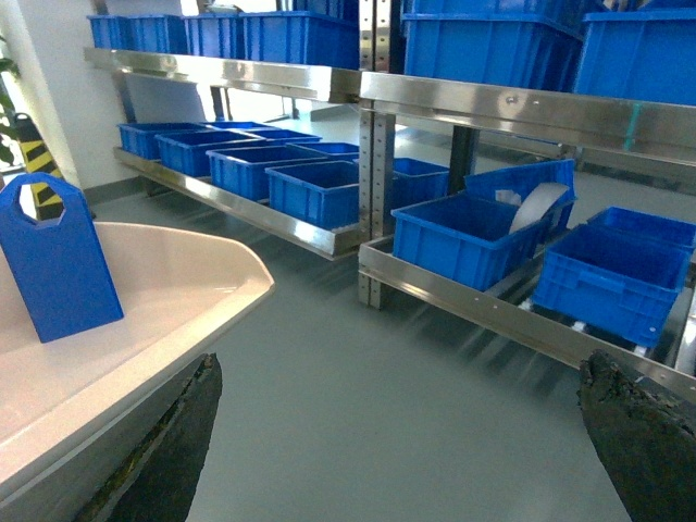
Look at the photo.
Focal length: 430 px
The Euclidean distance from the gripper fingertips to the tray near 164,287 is 24.7 cm.
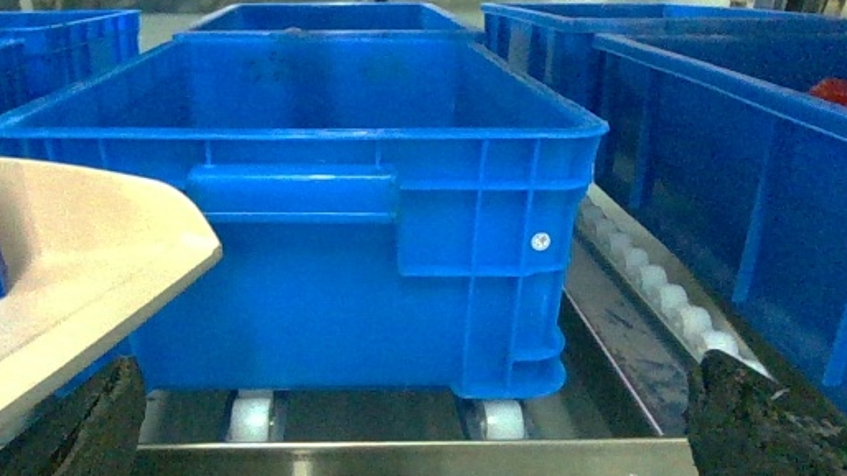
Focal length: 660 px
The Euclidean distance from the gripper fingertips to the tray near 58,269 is 25.1 cm.
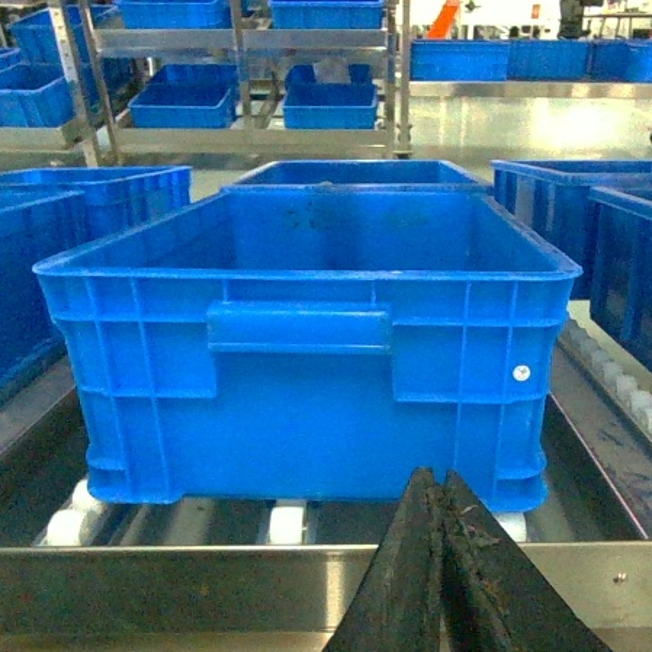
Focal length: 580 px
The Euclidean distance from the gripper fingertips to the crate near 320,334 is 22.8 cm.
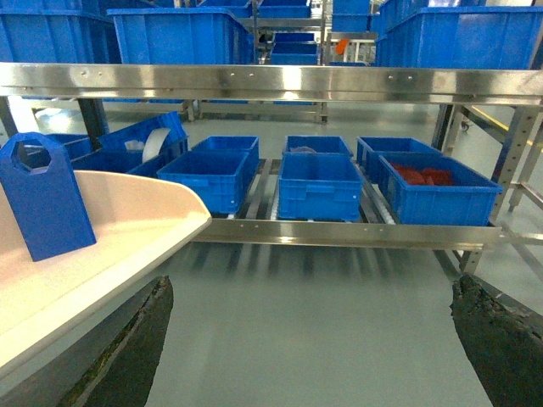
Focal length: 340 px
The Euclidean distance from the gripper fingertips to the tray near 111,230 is 24.8 cm.
